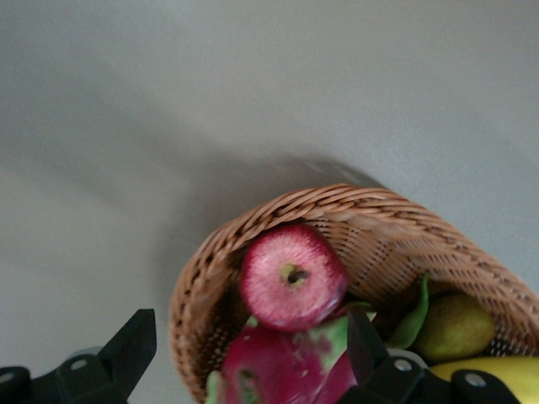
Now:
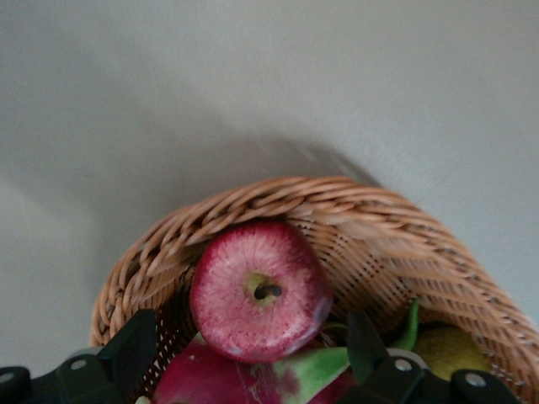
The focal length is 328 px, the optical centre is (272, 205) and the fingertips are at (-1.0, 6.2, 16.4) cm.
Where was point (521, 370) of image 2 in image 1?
[522, 322]
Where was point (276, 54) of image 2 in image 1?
[278, 94]
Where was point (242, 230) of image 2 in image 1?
[272, 233]
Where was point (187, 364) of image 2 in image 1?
[244, 343]
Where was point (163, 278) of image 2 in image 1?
[216, 280]
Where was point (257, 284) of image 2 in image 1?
[288, 272]
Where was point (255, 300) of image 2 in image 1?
[289, 283]
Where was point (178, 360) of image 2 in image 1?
[236, 341]
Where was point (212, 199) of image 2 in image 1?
[247, 214]
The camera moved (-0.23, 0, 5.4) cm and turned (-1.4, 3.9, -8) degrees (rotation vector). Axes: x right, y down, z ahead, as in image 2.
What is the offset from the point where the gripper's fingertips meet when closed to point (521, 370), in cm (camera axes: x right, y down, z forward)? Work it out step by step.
In image 1: (522, 322)
Lens distortion: small
Without the rotation = (522, 322) rotated by (1.4, -3.9, 8) degrees = (470, 338)
Parallax in x = 470 − 521 = -51 px
Pixels from centre = 470 − 272 = 198 px
Depth = (focal length × move right − pixels from centre × move ahead) / parallax = (328 × (-0.23) − 198 × 5.4) / (-51) = (-75.44 − 1069.2) / (-51) = -1144.64 / (-51) = 22.4 cm
Right of the camera ≈ 17.2 cm
Down from the camera ≈ 11.4 cm
Offset = (right, down, depth) − fingertips = (17.2, 11.4, 22.4) − (-1.0, 6.2, 16.4) = (18.2, 5.2, 6.0) cm
Between the fingers? no
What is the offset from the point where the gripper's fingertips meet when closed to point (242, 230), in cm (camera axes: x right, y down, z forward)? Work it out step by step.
In image 1: (272, 233)
Lens distortion: small
Without the rotation = (272, 233) rotated by (1.4, -3.9, 8) degrees = (246, 223)
Parallax in y = 223 − 230 = -7 px, too small to triangulate
Estimated depth ≈ 15.8 cm
Right of the camera = (x − centre x) × depth / focal length = (242 − 272) × 15.8 / 328 = -1.4 cm
Down from the camera = (y − centre y) × depth / focal length = (230 − 205) × 15.8 / 328 = 1.2 cm
Offset = (right, down, depth) − fingertips = (-1.4, 1.2, 15.8) − (-1.0, 6.2, 16.4) = (-0.4, -5.0, -0.6) cm
Between the fingers? no
